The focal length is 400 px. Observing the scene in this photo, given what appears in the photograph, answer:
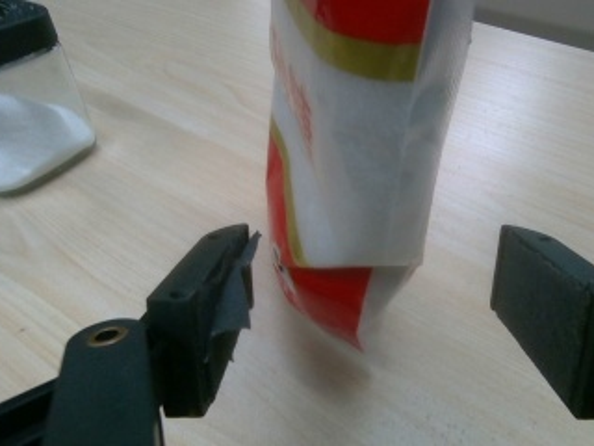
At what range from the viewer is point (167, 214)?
0.235 m

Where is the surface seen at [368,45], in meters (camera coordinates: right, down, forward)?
(0.013, -0.033, 0.074)

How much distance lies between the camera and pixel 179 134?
0.292m

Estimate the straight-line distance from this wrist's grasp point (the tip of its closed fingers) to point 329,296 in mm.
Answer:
36

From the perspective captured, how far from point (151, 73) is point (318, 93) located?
0.318 metres

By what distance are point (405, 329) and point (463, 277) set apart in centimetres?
4.6

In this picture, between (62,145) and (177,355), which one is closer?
(177,355)

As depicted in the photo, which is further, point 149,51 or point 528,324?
point 149,51

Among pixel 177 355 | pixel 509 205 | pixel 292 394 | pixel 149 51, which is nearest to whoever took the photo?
pixel 177 355

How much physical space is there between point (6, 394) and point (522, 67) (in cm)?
45.5

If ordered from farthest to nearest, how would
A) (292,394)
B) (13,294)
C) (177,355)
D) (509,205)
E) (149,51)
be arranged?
(149,51), (509,205), (13,294), (292,394), (177,355)

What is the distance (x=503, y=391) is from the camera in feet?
0.519

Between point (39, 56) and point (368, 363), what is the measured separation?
0.227 metres

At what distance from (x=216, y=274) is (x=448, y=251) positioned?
0.165m

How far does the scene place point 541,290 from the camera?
3.15 inches

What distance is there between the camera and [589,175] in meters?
0.259

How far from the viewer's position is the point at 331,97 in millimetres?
86

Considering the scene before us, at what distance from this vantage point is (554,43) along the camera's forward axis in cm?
42.6

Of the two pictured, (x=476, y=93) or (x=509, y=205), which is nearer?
(x=509, y=205)

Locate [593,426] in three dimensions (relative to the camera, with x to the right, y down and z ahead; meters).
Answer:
(0.116, 0.080, 0.147)

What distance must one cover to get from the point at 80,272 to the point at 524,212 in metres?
0.247

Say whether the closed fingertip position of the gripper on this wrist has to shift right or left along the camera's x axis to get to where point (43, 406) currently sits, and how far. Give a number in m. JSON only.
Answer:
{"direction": "left", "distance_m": 0.056}

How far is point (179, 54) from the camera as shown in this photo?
38.8cm

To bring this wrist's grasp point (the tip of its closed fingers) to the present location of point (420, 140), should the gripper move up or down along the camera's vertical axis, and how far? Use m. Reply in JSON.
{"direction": "up", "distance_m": 0.024}

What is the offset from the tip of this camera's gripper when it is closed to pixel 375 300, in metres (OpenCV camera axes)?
(0.007, 0.020, 0.024)

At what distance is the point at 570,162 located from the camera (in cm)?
26.9

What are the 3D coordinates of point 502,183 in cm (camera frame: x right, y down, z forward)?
(13.5, -2.6, 25.4)
